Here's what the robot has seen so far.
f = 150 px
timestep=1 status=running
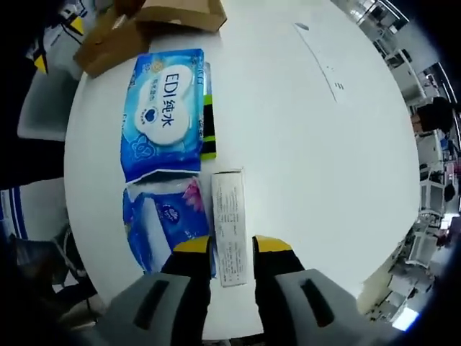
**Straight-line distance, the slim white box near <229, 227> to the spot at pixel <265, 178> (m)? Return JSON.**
{"estimate_m": 0.092}

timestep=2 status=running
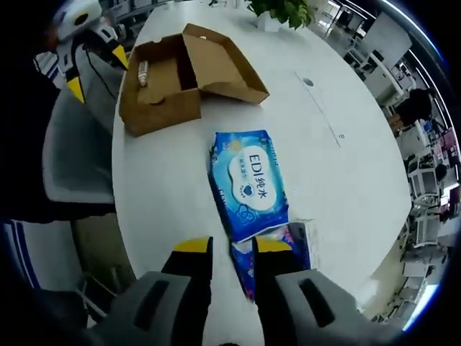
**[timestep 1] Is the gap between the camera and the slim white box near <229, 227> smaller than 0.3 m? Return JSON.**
{"estimate": true}

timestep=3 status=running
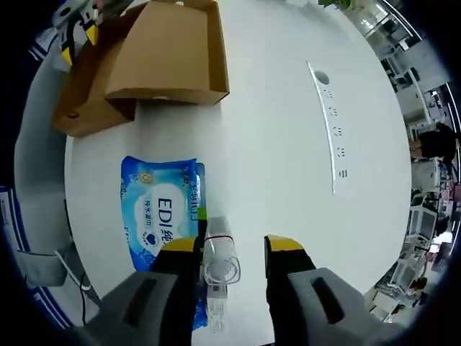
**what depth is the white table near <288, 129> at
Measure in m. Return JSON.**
{"estimate_m": 0.232}

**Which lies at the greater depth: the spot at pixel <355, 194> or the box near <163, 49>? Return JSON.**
{"estimate": "spot at pixel <355, 194>"}

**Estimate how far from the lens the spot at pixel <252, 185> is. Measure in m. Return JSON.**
{"estimate_m": 0.222}

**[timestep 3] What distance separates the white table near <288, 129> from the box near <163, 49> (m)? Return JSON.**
{"estimate_m": 0.243}

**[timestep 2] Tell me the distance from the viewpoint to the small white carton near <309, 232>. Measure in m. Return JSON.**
{"estimate_m": 0.207}

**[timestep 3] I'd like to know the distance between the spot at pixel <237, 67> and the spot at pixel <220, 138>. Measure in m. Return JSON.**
{"estimate_m": 0.141}

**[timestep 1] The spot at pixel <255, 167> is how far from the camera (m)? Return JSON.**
{"estimate_m": 0.195}

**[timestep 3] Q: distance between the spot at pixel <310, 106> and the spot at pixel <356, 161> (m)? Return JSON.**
{"estimate_m": 0.159}

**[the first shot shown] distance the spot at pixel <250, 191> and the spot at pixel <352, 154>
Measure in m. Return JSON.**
{"estimate_m": 0.204}

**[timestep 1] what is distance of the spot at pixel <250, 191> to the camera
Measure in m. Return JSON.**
{"estimate_m": 0.193}

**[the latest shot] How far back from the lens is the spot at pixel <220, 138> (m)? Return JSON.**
{"estimate_m": 0.220}

